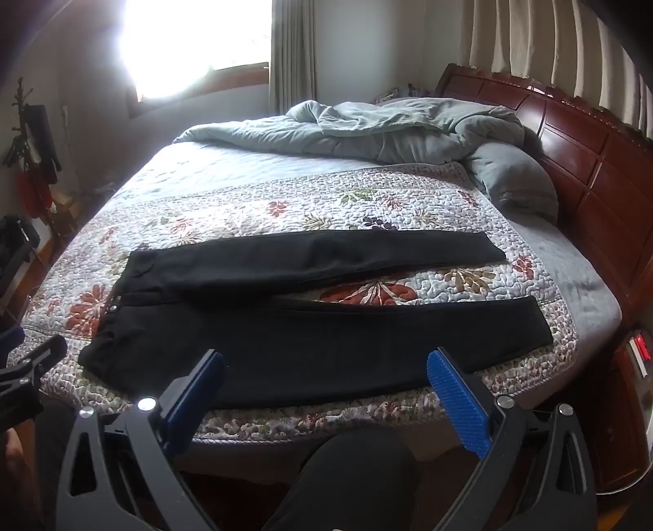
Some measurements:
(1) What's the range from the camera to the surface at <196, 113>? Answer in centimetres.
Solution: 161.0 cm
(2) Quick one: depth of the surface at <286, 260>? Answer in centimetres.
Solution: 47.5 cm
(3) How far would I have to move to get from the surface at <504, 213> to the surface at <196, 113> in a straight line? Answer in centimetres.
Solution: 230.1 cm
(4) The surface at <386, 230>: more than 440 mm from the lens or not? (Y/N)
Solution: Y
